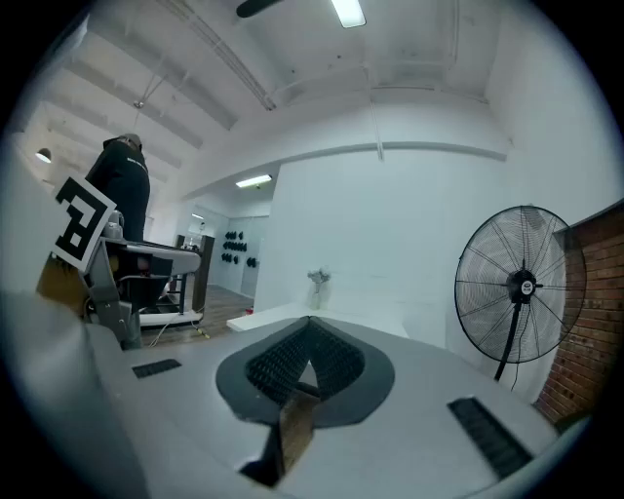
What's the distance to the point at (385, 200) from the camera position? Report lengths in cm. 100.7 cm
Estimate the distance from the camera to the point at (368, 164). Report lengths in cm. 111.5 cm
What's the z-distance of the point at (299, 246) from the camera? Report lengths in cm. 122.3 cm
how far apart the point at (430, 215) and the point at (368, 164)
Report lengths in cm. 65.5 cm
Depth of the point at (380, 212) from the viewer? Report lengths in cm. 100.6 cm
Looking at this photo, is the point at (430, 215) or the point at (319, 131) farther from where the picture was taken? the point at (319, 131)
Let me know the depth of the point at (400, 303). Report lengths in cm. 84.0 cm
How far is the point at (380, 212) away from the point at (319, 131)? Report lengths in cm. 114.4 cm
